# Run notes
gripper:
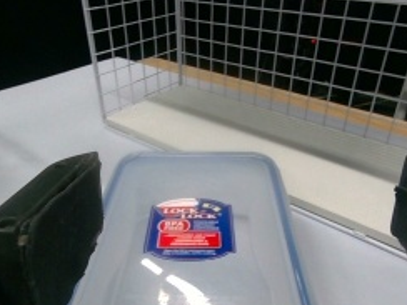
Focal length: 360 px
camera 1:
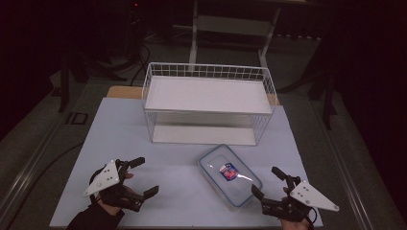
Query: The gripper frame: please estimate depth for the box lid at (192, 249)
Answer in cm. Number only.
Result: 20.2
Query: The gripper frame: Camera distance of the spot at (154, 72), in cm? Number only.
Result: 68.1
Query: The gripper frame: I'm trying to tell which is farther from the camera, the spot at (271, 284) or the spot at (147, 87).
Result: spot at (147, 87)
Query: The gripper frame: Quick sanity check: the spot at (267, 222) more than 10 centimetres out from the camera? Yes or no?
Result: yes
